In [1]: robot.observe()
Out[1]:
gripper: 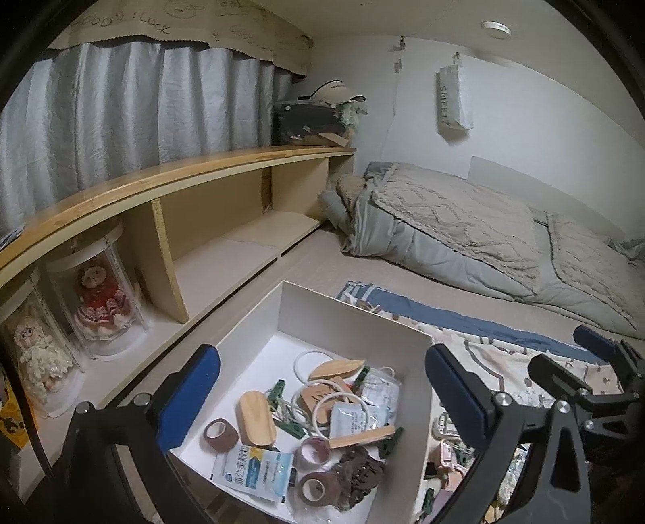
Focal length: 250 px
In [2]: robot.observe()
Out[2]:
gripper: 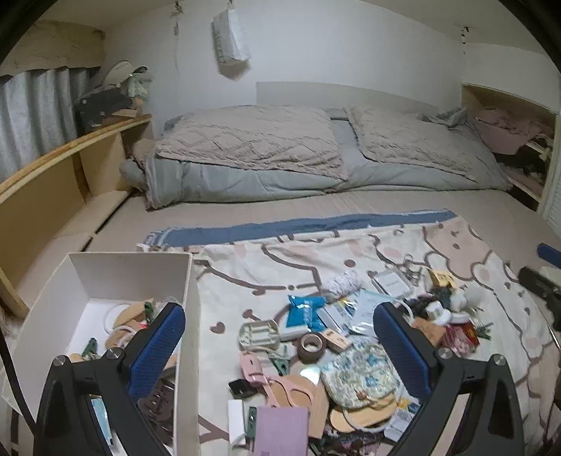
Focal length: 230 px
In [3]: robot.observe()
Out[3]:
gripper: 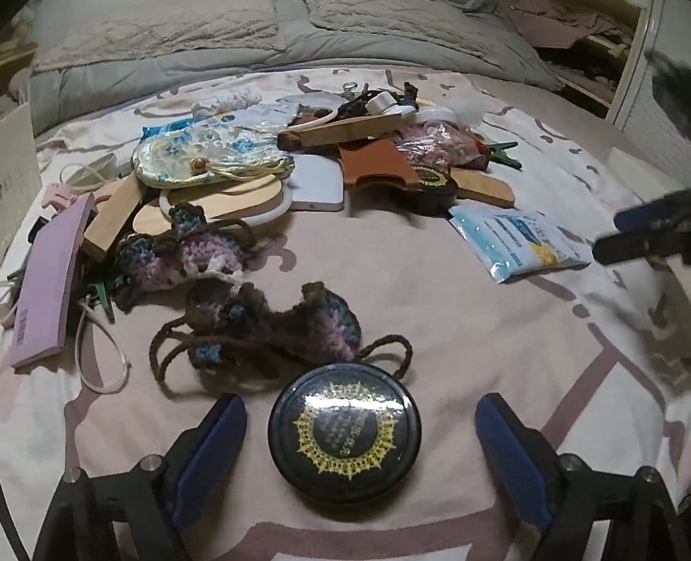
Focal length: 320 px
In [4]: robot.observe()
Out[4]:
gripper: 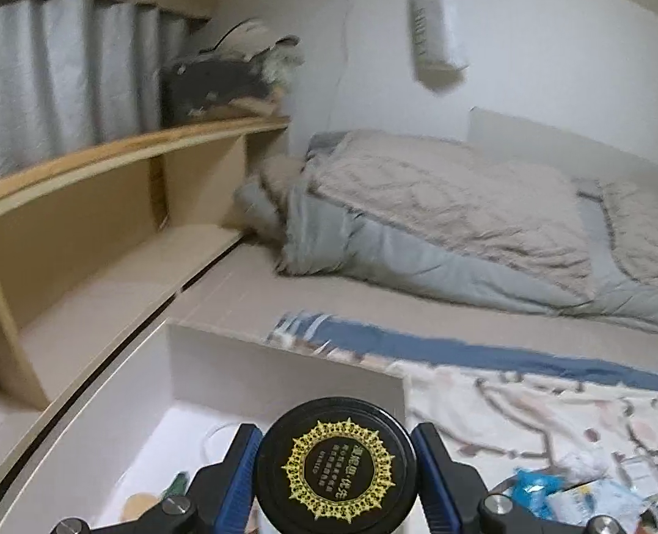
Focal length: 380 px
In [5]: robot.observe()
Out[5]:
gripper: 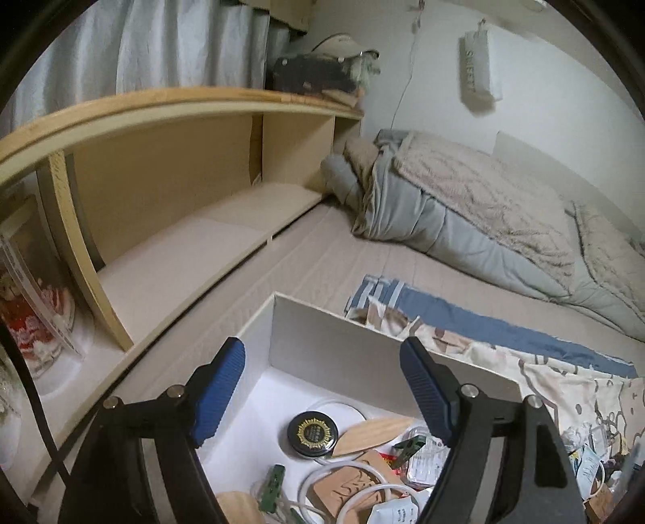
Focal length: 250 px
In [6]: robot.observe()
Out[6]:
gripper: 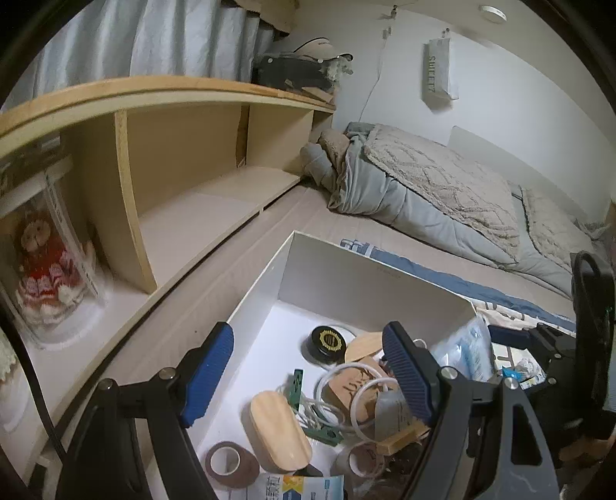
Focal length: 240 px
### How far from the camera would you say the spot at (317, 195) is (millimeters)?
Approximately 751 millimetres

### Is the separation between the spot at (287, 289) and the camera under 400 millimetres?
Yes

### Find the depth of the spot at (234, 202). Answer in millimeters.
Approximately 562 millimetres

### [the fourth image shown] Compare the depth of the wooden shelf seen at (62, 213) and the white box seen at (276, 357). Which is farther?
The wooden shelf

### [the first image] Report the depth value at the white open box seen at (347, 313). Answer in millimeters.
Approximately 388 millimetres

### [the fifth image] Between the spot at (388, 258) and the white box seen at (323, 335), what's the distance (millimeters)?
Approximately 375 millimetres

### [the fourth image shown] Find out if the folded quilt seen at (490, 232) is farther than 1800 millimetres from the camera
No

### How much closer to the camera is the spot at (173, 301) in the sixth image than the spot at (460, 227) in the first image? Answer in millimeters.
391 millimetres

